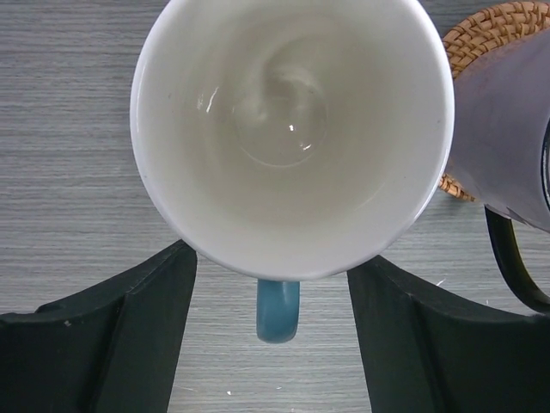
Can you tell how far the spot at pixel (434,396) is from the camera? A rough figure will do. 72 mm
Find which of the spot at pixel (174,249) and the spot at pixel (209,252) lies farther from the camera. the spot at pixel (174,249)
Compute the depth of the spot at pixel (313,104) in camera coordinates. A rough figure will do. 165 mm
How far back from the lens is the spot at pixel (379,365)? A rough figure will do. 102 mm
